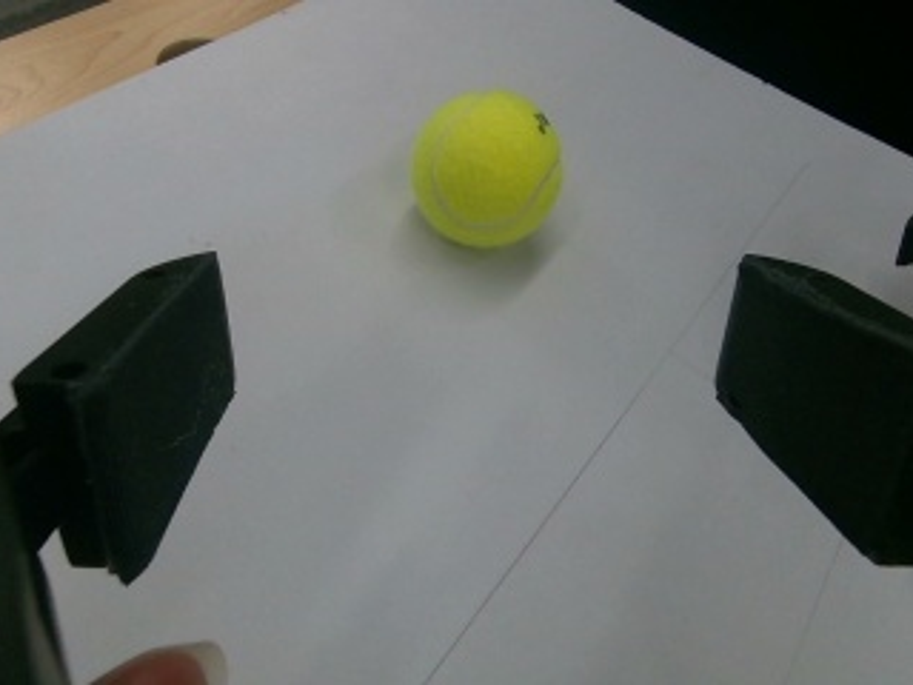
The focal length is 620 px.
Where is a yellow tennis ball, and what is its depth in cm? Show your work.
Pixel: (489, 169)
Edges: (486, 92), (486, 246)
Size in pixels = 246 − 92 = 154 px
Physical size ≈ 6.2 cm
Depth = focal length × physical size ÷ size in pixels = 620 × 6.2 ÷ 154 = 25.0 cm
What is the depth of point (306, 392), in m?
0.235
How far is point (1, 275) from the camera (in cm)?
24.6
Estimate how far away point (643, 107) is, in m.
0.374
